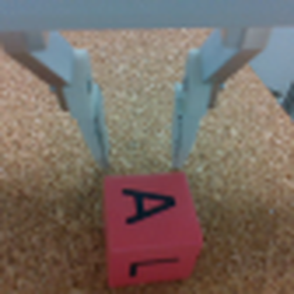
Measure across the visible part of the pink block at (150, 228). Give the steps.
Physical span ≈ 3.5 cm
Edges: (106, 231), (196, 226)
Span in pixels = √((196 − 106)² + (231 − 226)²) = 90 px
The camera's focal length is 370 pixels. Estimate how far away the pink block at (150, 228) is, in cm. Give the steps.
Distance = focal length × physical span ÷ span in pixels = 370 × 3.5 ÷ 90 = 14.4 cm
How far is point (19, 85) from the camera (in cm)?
24.0
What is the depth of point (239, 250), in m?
0.18
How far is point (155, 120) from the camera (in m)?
0.23
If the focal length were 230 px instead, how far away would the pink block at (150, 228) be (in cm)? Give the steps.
Distance = focal length × physical span ÷ span in pixels = 230 × 3.5 ÷ 90 = 8.9 cm
